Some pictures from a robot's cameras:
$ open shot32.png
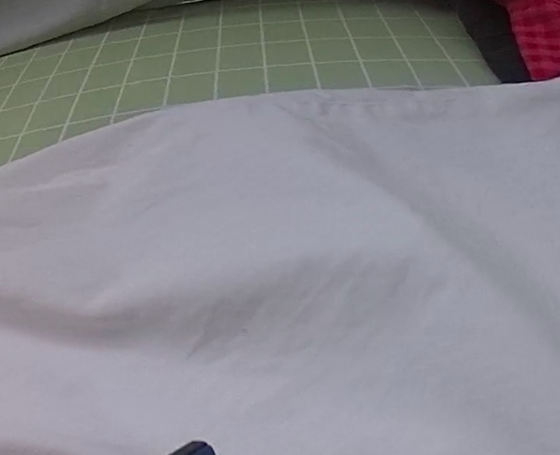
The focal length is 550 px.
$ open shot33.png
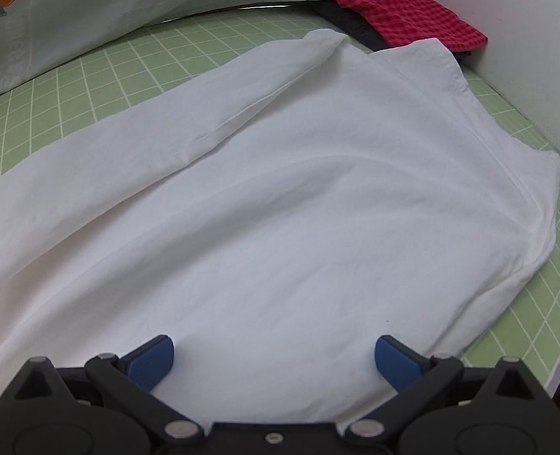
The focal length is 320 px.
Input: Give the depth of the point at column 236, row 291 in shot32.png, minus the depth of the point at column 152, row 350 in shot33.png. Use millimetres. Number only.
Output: 124
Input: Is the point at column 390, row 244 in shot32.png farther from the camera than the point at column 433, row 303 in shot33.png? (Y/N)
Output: Y.
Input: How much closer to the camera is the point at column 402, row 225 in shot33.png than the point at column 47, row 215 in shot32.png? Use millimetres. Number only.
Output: 73
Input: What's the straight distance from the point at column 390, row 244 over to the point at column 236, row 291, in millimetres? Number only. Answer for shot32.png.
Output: 68
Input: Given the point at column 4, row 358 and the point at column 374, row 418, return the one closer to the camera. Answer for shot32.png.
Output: point at column 374, row 418
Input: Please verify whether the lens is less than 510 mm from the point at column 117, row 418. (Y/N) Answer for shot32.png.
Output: Y.
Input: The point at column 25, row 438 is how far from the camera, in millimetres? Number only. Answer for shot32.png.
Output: 187
